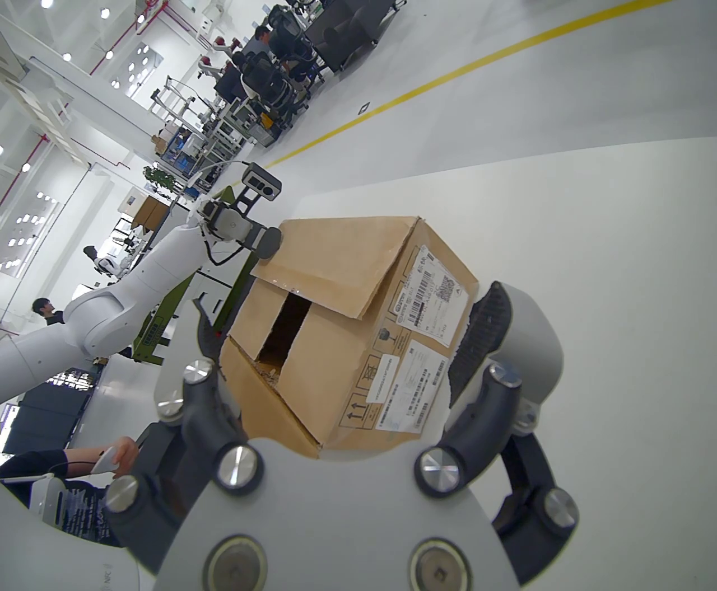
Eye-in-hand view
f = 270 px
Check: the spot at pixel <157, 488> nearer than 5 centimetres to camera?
no

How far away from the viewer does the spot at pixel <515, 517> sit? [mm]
approx. 62 millimetres

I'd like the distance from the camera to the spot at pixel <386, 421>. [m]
approx. 0.276 metres

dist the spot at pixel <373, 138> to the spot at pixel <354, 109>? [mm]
approx. 787 millimetres

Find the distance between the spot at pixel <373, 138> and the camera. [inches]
approx. 79.5 inches

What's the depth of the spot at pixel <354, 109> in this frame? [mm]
approx. 2537 millimetres

